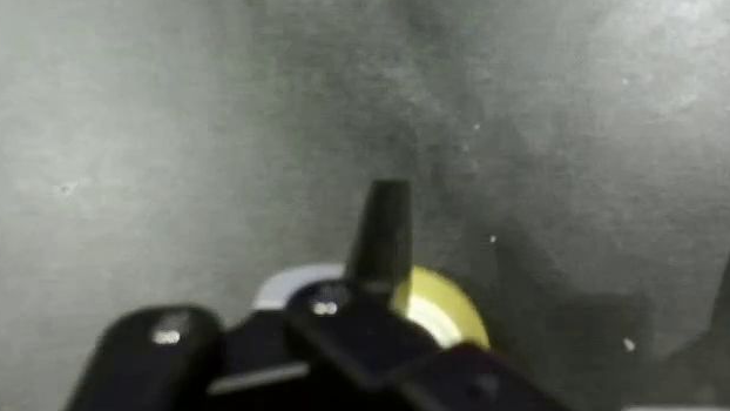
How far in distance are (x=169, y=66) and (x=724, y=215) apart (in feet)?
0.453

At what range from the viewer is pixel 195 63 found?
21.5 cm

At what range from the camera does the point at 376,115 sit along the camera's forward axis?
0.682 feet

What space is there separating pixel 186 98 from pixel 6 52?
0.150 ft

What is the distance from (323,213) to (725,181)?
96mm

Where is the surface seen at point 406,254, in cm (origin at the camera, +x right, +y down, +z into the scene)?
(0.7, 0.8, 14.0)

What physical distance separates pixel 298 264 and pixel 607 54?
0.089m

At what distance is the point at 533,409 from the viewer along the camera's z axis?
0.286 ft

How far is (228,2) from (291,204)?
52 mm

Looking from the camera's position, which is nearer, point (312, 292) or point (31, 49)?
point (312, 292)

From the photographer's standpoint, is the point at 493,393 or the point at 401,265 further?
the point at 401,265

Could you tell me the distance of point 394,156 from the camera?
0.680 feet

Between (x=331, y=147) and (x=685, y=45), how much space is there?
0.089 metres

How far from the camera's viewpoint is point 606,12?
19.8 centimetres

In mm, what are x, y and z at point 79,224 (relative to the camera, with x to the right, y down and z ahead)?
(-67, 4, 220)

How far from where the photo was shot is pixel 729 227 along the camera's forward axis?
0.195 m

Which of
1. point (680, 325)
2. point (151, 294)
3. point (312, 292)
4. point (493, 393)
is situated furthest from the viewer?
point (151, 294)

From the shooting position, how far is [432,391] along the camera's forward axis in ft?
0.298

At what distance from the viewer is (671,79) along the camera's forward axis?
196 millimetres

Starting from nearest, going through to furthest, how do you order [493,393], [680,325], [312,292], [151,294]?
[493,393] < [312,292] < [680,325] < [151,294]

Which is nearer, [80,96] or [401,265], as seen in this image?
[401,265]

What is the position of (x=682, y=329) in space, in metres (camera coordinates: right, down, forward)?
(0.074, 0.029, 0.197)

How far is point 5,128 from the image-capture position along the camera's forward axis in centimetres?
22.2
